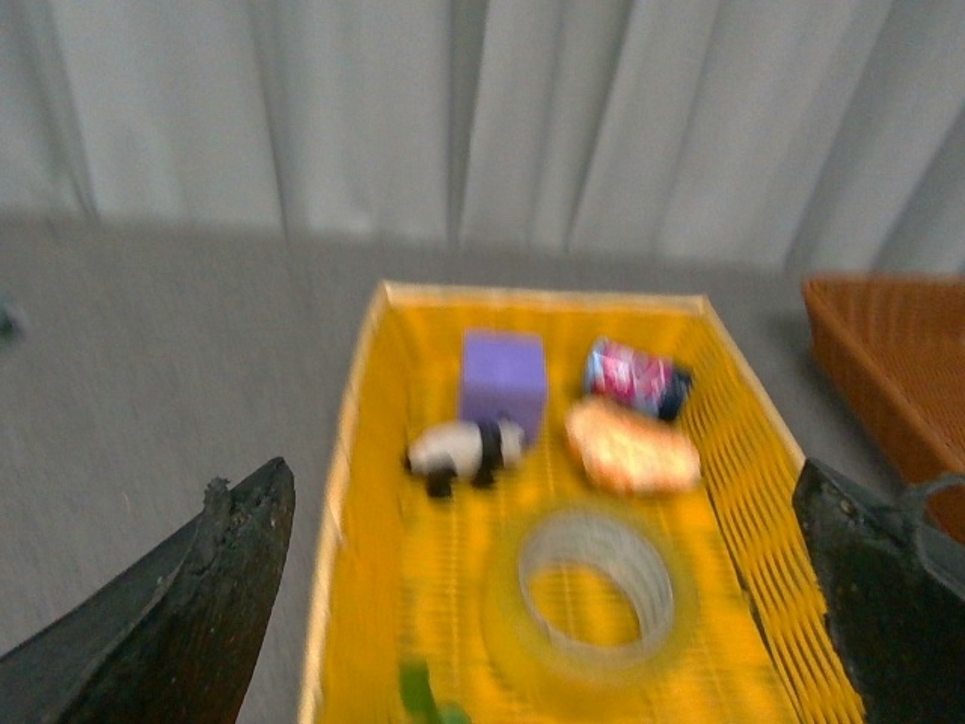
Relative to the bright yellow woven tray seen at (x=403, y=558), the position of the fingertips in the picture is higher.
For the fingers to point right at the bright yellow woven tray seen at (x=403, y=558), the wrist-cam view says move down.
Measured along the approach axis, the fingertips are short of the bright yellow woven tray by 19 cm.
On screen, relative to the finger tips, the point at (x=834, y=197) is higher.
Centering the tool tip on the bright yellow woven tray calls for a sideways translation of 6 cm to the left.
